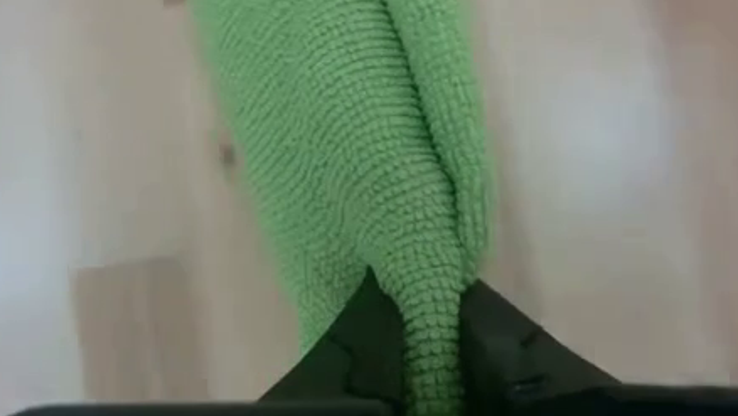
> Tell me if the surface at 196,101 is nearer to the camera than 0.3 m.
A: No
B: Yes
B
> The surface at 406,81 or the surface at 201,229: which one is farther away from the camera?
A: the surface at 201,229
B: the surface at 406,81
A
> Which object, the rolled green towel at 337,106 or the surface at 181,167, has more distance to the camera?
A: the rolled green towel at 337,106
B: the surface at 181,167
B
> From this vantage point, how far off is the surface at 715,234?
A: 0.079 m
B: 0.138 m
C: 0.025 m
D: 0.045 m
B
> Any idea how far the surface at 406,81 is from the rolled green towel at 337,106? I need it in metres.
0.015 m
